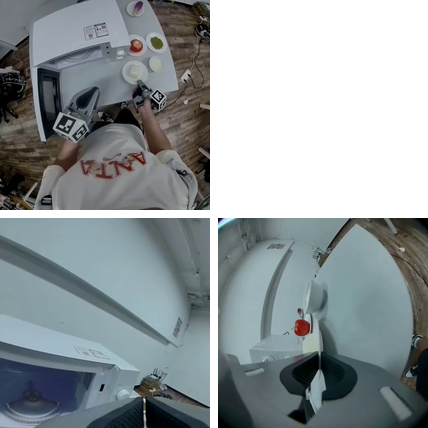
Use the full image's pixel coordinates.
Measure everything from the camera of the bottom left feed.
Question: The spot at x=70, y=326: less than 50 cm from camera? Reply YES or NO.
Answer: NO

Question: How far is the spot at x=77, y=295 from where the picture was taken, in cm? Reply in plain English.
Answer: That's 130 cm.

Question: Compare the depth of the spot at x=168, y=372 and the spot at x=93, y=354. Which is farther? Reply in plain English.
Answer: The spot at x=168, y=372 is the more distant one.

Question: I want to know how far the spot at x=70, y=326 is from the spot at x=71, y=318. [cm] Reply in plain English.
Answer: My estimate is 9 cm.

Question: What is the depth value of the spot at x=71, y=318, in cm? Reply in plain English.
Answer: The spot at x=71, y=318 sits about 131 cm away.

Question: Find the distance between the spot at x=118, y=285 and the camera. [cm] Reply in plain English.
Answer: That's 139 cm.

